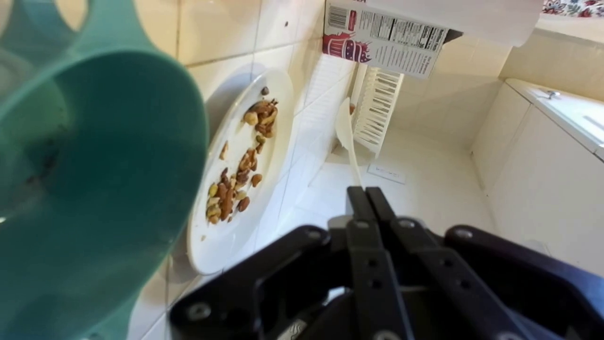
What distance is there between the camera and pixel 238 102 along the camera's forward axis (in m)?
0.261

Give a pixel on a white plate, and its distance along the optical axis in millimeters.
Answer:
(283, 89), 356 millimeters

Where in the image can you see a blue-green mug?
(194, 109)

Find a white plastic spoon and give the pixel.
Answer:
(346, 127)

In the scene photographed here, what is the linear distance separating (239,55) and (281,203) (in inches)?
15.85

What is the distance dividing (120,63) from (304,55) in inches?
15.42

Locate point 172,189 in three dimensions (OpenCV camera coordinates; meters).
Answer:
(-0.057, 0.008, 0.152)

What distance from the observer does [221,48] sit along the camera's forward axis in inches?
10.13

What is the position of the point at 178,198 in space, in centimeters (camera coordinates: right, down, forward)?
(-5.5, 1.2, 15.3)

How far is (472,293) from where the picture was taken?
0.084m

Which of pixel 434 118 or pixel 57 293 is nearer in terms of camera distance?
pixel 57 293

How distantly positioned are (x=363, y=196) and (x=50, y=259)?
12.7 cm

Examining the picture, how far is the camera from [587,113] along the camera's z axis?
2.915 feet

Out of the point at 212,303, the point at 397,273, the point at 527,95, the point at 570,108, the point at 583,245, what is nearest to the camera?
the point at 212,303

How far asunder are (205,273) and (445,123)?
4.337ft

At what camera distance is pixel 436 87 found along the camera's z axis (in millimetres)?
1374

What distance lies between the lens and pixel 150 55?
0.327ft

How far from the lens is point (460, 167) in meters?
1.241

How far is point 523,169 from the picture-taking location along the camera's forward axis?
2.837 feet

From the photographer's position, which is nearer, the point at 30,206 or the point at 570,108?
the point at 30,206
